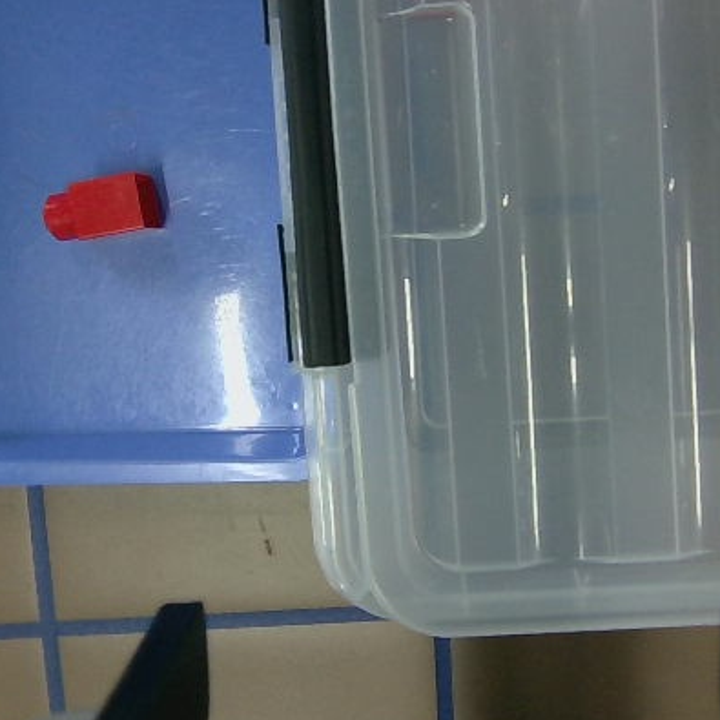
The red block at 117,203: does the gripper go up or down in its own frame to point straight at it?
up
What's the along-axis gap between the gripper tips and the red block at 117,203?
306mm
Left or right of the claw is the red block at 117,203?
left
